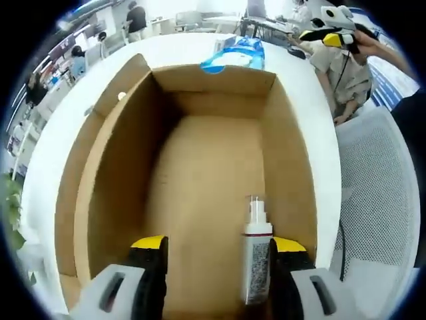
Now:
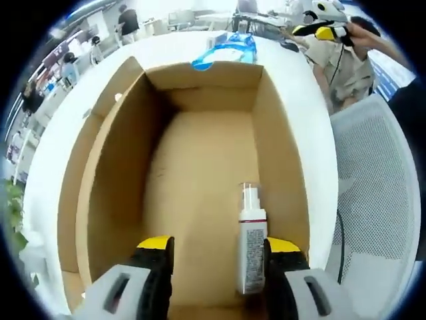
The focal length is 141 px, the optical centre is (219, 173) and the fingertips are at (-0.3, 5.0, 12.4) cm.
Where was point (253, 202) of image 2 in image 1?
[260, 215]
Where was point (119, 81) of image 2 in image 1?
[124, 79]
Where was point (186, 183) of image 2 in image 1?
[190, 189]
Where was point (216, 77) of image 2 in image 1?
[226, 82]
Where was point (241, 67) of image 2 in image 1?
[253, 73]
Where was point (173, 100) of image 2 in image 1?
[179, 103]
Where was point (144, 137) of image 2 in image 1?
[149, 139]
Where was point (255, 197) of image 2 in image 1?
[261, 211]
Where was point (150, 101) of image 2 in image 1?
[156, 102]
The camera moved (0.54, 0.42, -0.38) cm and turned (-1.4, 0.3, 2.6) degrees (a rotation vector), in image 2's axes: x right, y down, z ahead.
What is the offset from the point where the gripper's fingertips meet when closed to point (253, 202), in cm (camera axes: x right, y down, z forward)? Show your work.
Same point in image 1: (260, 215)
Lens distortion: small
Without the rotation = (260, 215) rotated by (1.4, -0.3, -2.6) degrees = (261, 209)
Disparity in x = 261 - 253 = 8 px, too small to triangulate
Depth: about 13.6 cm
Right of the camera: about 3.5 cm
Down from the camera: about 2.9 cm
Offset = (right, down, depth) - fingertips = (3.5, 2.9, 13.6) - (-0.3, 5.0, 12.4) = (3.8, -2.1, 1.2) cm
Is that point where the fingertips would close? no
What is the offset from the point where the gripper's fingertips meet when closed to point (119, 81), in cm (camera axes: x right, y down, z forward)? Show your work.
Same point in image 1: (124, 79)
Lens distortion: too large to triangulate
Depth: about 13.5 cm
Right of the camera: about -15.0 cm
Down from the camera: about -13.9 cm
Offset = (right, down, depth) - fingertips = (-15.0, -13.9, 13.5) - (-0.3, 5.0, 12.4) = (-14.7, -18.9, 1.1) cm
Is that point where the fingertips would close? no
